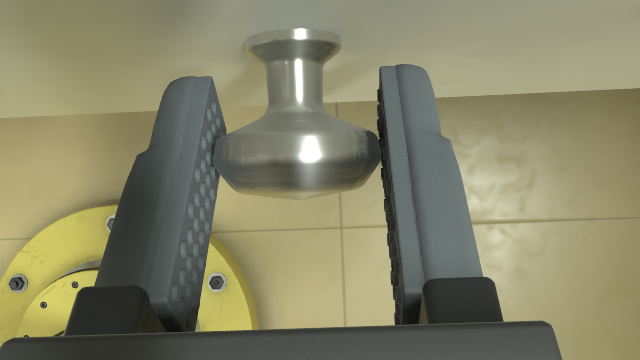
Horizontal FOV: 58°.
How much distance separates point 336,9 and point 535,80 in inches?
4.32

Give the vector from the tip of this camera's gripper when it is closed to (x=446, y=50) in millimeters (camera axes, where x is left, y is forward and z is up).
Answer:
(-34, 5, 12)

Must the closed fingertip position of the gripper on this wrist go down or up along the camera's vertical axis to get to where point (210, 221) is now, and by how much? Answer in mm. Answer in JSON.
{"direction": "down", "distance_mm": 26}

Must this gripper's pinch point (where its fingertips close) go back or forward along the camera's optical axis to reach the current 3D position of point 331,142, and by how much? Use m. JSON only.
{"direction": "back", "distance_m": 0.025}

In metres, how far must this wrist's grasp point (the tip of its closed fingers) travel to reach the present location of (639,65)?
0.104

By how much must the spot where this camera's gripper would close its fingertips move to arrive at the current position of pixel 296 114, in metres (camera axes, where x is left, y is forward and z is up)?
(0.000, -0.017, -0.005)

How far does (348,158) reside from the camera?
0.106m

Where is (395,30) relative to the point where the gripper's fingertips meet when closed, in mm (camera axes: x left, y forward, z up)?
(-20, -15, 12)

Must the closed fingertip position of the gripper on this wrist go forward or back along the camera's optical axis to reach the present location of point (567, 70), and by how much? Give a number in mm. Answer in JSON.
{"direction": "forward", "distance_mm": 40}

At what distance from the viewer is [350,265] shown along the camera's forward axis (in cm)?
79.0

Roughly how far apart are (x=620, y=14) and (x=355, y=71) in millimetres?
67

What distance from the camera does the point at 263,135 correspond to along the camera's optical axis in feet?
0.341

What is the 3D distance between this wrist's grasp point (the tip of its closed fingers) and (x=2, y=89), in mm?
92

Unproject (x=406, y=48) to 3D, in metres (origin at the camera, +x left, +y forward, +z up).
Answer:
(-0.020, 0.131, 0.030)

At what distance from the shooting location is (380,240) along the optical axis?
2.584 feet

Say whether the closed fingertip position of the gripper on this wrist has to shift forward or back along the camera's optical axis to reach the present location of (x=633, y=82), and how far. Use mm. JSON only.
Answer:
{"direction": "forward", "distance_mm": 69}

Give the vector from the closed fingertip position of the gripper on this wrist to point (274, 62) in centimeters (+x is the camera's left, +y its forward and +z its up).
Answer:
(0.4, -1.5, 0.5)

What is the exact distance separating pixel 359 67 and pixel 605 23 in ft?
0.194

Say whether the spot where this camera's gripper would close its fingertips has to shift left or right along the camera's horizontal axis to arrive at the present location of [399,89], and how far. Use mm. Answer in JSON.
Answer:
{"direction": "right", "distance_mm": 21}

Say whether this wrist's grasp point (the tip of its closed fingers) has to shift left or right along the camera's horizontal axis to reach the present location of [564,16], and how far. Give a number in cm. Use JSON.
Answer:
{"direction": "right", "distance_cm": 5.1}
